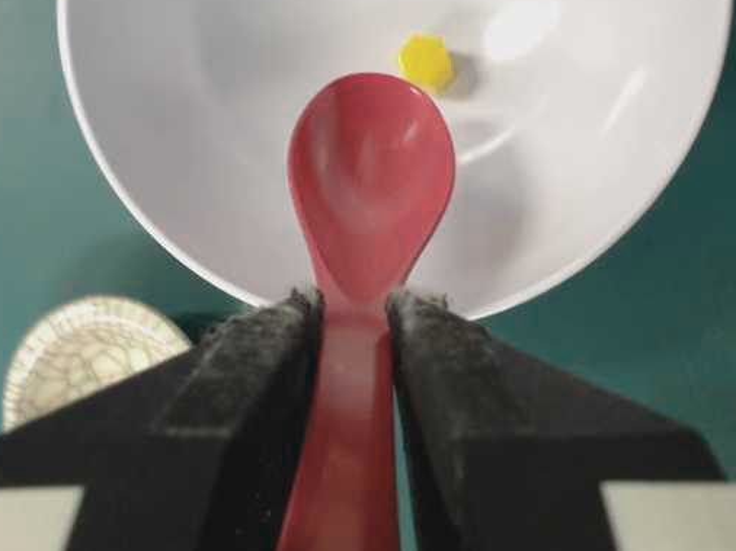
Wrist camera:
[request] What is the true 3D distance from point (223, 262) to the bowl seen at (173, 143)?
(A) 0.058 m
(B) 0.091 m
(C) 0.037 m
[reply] C
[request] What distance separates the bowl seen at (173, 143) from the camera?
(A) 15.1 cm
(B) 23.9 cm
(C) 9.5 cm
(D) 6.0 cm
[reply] B
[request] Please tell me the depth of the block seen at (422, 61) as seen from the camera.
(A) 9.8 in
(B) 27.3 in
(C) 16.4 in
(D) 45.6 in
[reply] A
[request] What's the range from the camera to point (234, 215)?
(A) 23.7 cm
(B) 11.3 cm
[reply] A
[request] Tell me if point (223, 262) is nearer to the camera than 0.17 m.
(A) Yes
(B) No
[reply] B
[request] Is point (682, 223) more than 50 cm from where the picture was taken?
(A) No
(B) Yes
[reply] A
